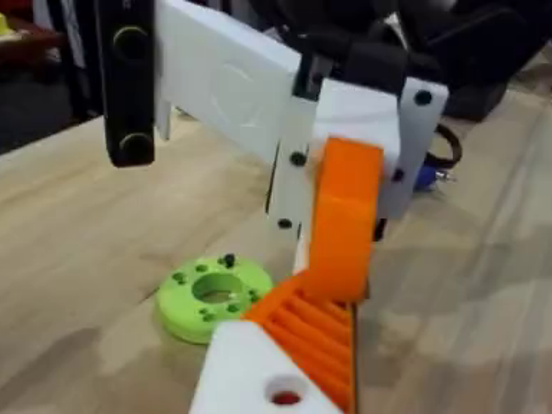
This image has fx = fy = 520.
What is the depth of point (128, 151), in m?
0.317
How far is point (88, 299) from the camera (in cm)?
41.6
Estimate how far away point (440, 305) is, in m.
0.441
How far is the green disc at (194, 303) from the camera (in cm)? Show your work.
Physical size ≈ 8.6 cm
Edges: (165, 327), (247, 260)
Size in pixels = √((247 − 165)² + (327 − 260)²) = 106 px
Distance = focal length × physical size ÷ size in pixels = 520 × 8.6 ÷ 106 = 42.2 cm
